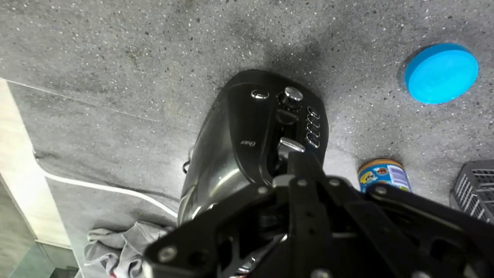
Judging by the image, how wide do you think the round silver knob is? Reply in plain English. The width across the round silver knob works out to 2.3 cm.
